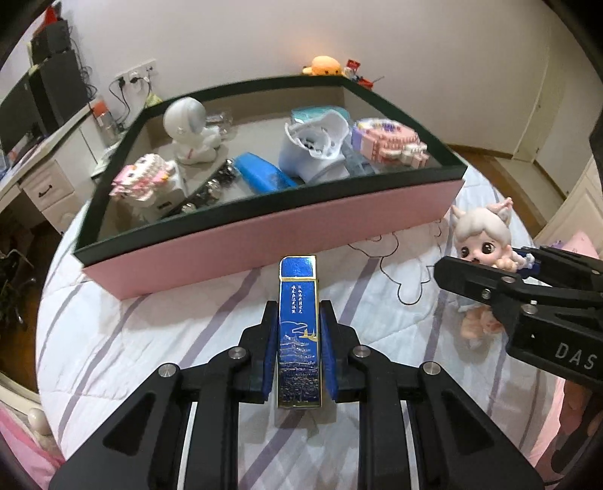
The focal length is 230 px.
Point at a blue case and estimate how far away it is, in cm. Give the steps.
Position in the image: (260, 175)
Edge pixels: (251, 189), (272, 164)
Span in pixels = √((272 - 251)² + (189 - 164)²) = 33 px
True span ≈ 2.6 cm
Distance = focal length × true span / span in pixels = 230 × 2.6 / 33 = 18.1 cm
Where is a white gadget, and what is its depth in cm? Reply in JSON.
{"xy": [317, 147], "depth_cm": 17.4}
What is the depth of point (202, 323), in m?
0.127
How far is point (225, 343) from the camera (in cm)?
12.1
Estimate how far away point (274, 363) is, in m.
0.087
